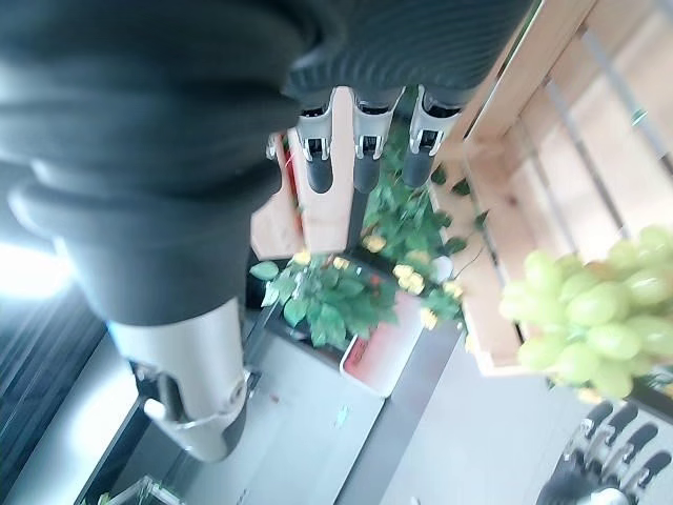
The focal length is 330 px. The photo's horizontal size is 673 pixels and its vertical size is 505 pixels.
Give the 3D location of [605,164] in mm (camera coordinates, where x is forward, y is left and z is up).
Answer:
(359, -308, 113)

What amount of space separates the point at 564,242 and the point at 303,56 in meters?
0.48

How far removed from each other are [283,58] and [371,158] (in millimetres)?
126

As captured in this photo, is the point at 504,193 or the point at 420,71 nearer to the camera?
the point at 420,71

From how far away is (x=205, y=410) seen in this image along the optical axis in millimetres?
80

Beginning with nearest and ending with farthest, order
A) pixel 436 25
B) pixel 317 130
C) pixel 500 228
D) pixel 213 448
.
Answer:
pixel 436 25 < pixel 213 448 < pixel 317 130 < pixel 500 228

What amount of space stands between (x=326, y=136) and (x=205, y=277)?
0.375 feet

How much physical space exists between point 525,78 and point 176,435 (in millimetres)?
540

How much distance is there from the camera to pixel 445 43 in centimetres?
7.0

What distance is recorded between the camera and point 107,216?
50 mm

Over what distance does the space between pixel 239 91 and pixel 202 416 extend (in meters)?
0.07

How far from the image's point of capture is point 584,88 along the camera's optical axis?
380mm

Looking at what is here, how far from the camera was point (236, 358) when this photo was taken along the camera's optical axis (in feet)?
0.27

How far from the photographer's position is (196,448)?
0.287ft

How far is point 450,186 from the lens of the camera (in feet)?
1.67

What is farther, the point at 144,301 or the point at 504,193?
the point at 504,193

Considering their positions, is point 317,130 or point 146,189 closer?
point 146,189

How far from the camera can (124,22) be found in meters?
0.04

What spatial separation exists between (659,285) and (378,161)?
15.7cm

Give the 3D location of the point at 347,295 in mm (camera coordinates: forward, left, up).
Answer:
(1067, -87, -86)

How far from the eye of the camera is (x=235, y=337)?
0.08 meters

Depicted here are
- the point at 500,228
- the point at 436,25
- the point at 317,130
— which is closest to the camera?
the point at 436,25

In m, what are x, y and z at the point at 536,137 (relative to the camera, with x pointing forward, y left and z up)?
(0.459, -0.298, 0.181)
